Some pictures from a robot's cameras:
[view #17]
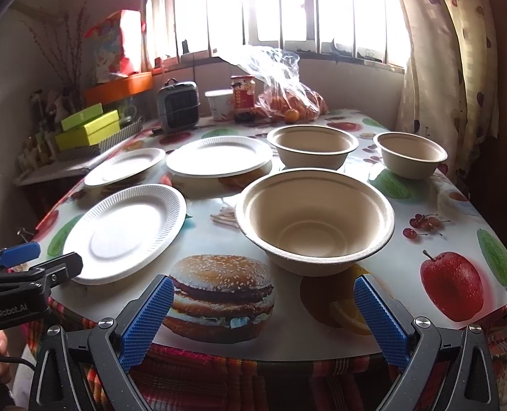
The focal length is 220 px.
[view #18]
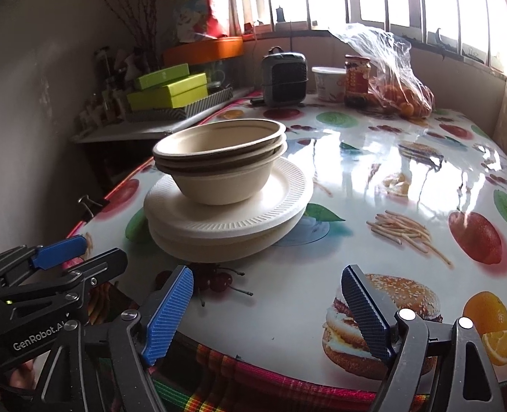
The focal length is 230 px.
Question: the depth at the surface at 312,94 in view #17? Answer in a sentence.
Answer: The depth of the surface at 312,94 in view #17 is 57.6 cm.

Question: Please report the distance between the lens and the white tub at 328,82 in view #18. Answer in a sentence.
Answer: Measured from the camera, the white tub at 328,82 in view #18 is 50.3 cm away.

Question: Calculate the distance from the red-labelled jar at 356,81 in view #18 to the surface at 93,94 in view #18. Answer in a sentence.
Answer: The actual distance between the red-labelled jar at 356,81 in view #18 and the surface at 93,94 in view #18 is close to 111.0 cm.

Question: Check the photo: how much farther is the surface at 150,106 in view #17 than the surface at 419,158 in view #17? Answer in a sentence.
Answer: The difference in camera distance, the surface at 150,106 in view #17 minus the surface at 419,158 in view #17, is 49.8 cm.

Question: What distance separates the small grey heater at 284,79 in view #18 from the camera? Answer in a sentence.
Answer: The z-distance from the camera to the small grey heater at 284,79 in view #18 is 46.7 cm.

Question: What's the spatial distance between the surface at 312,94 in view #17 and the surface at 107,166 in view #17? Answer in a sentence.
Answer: The distance separating the surface at 312,94 in view #17 and the surface at 107,166 in view #17 is roughly 58.0 cm.

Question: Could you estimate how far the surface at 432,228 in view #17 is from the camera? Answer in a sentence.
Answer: In camera coordinates, the surface at 432,228 in view #17 has a depth of 19.3 cm.

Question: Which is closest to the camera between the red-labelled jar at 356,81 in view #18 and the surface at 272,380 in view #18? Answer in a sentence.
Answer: Between the red-labelled jar at 356,81 in view #18 and the surface at 272,380 in view #18, the one more in the foreground is the surface at 272,380 in view #18.

